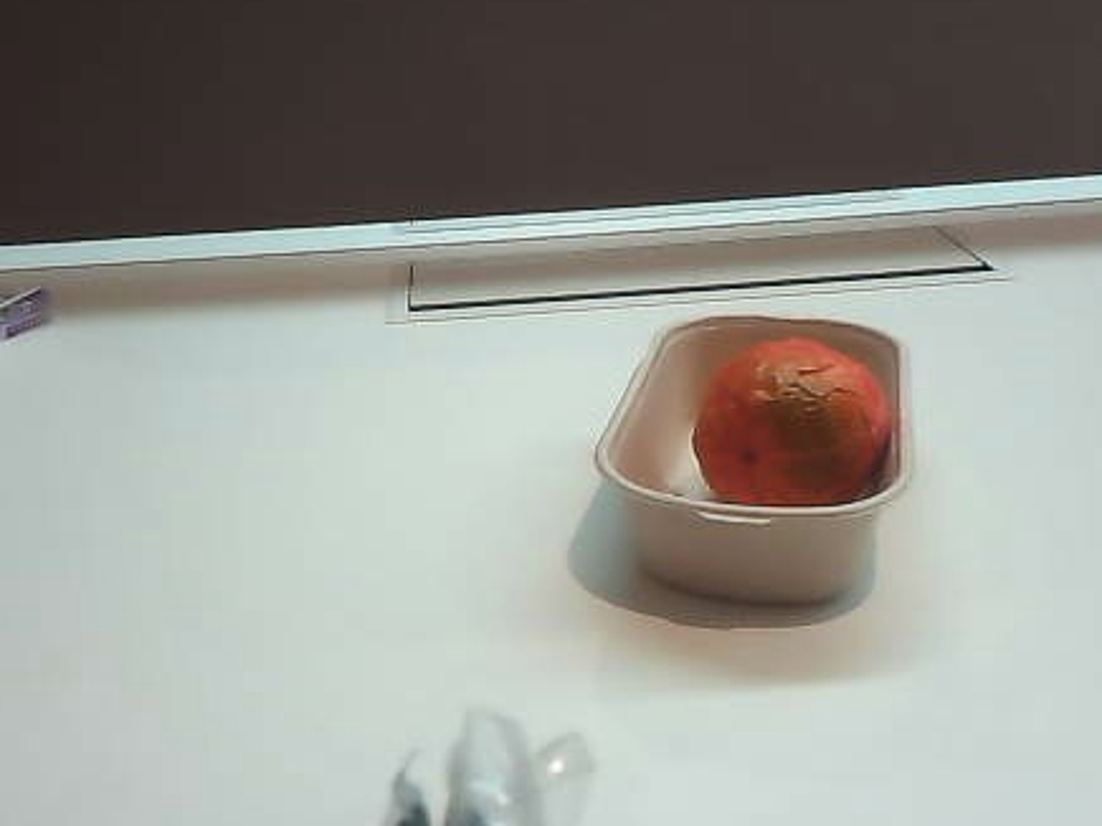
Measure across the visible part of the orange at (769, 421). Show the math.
Actual size: about 7.4 cm
Opposite edges: (695, 421), (895, 421)
Size in pixels = 895 - 695 = 200 px
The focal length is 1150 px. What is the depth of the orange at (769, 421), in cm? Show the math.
Depth = focal length * actual size / size in pixels = 1150 * 7.4 / 200 = 42.5 cm
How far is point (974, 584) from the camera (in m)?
0.42
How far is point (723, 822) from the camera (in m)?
0.32
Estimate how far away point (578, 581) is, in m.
0.43
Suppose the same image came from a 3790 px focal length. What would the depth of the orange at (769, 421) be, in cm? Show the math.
Depth = focal length * actual size / size in pixels = 3790 * 7.4 / 200 = 140.2 cm
